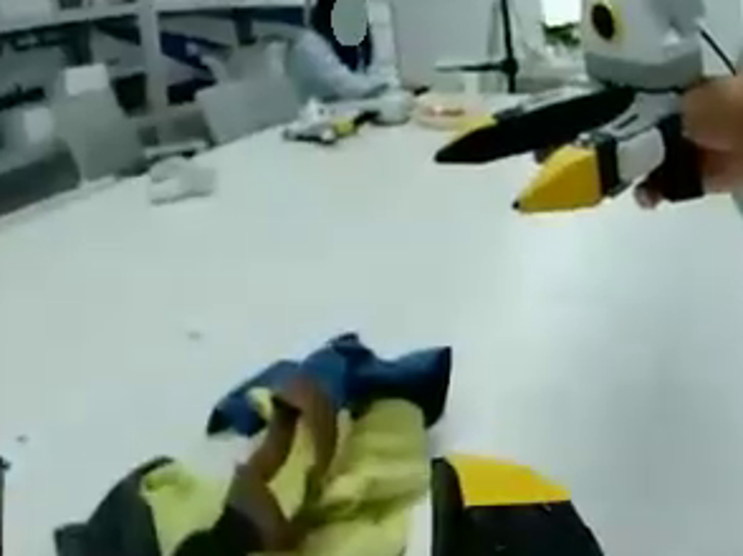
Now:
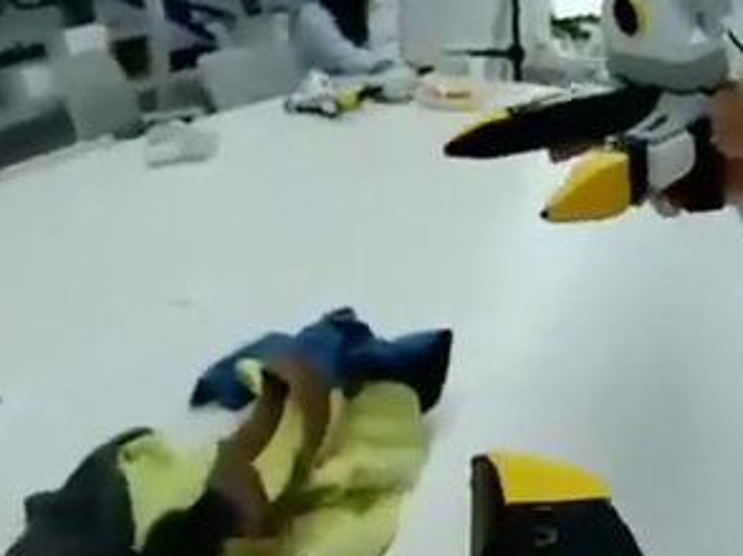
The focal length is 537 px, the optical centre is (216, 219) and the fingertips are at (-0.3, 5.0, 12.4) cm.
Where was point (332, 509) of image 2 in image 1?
[347, 521]
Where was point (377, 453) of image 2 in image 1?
[387, 466]
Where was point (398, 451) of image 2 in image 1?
[406, 463]
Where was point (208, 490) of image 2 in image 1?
[227, 511]
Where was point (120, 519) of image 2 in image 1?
[146, 544]
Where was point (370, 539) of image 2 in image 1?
[385, 547]
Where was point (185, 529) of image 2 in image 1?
[207, 548]
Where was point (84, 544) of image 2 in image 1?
out of view
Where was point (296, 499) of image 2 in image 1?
[312, 514]
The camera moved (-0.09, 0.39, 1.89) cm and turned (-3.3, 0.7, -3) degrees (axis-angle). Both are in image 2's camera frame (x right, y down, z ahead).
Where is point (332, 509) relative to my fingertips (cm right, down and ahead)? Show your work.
In image 1: (347, 521)
Lens distortion: too large to triangulate
Estimated depth ≈ 25.5 cm
Right of the camera ≈ 6.2 cm
Down from the camera ≈ 15.7 cm
From the fingertips = (right, down, depth) − fingertips = (6.2, 15.7, 25.5) − (-0.3, 5.0, 12.4) = (6.5, 10.7, 13.1) cm
Would the fingertips close on that exact spot? no
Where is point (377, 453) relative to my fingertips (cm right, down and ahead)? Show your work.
In image 1: (387, 466)
Lens distortion: too large to triangulate
Estimated depth ≈ 28.7 cm
Right of the camera ≈ 9.6 cm
Down from the camera ≈ 13.9 cm
From the fingertips = (right, down, depth) − fingertips = (9.6, 13.9, 28.7) − (-0.3, 5.0, 12.4) = (9.9, 8.9, 16.3) cm
Would the fingertips close on that exact spot? no
